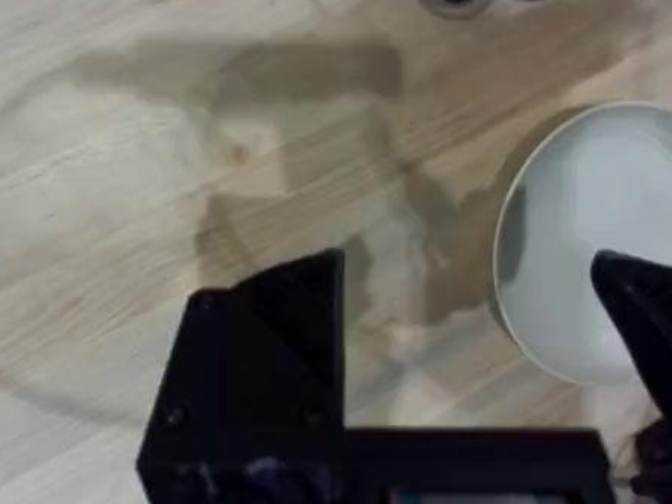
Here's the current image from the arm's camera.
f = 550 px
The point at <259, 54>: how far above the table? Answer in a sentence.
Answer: Its height is 0.0 centimeters.
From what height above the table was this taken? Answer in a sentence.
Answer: The camera is at 30.3 centimeters.
